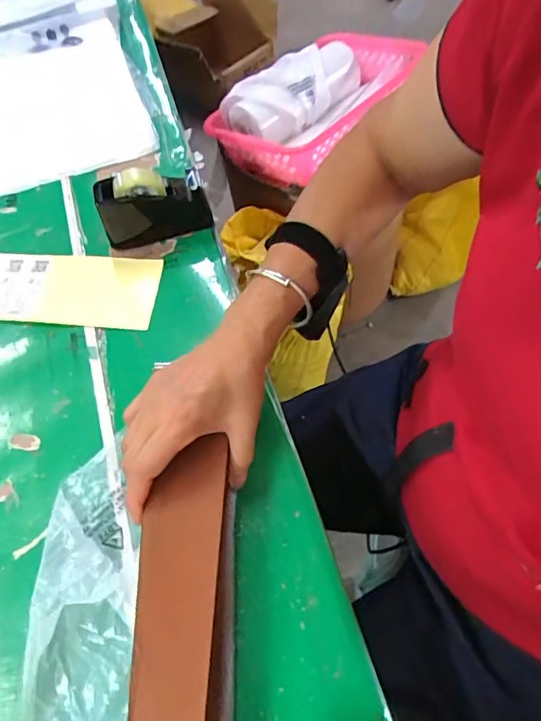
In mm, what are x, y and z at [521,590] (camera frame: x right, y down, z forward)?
(185, 169, 356)

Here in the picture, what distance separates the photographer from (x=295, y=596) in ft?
1.260

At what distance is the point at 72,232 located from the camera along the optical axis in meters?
0.588

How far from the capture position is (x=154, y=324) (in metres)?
0.516

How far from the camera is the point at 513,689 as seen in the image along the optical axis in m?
0.414

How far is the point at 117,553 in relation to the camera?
410 mm

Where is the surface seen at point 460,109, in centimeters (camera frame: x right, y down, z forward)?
(11.3, -15.0, 28.7)

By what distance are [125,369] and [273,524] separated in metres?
0.207

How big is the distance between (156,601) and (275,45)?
1.547 metres

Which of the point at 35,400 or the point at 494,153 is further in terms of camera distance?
the point at 35,400

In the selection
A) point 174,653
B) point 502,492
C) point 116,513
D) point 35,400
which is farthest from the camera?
point 35,400

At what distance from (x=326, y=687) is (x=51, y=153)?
35.00 inches

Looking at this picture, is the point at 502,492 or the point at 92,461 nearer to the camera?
the point at 502,492

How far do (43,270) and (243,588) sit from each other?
1.278 ft

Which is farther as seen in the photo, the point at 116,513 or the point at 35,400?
the point at 35,400

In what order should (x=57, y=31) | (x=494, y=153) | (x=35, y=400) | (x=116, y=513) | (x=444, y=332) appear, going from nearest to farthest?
(x=494, y=153), (x=116, y=513), (x=35, y=400), (x=57, y=31), (x=444, y=332)

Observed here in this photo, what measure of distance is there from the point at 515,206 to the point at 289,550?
0.299m

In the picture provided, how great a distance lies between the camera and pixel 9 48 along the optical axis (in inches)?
27.09

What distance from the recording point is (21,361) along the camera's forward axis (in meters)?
0.502

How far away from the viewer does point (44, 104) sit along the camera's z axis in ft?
2.605

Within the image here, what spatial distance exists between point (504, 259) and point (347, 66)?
763 millimetres

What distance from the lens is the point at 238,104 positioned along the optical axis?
810 millimetres

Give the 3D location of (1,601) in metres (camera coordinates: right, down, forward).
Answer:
(-0.207, 0.187, 0.405)
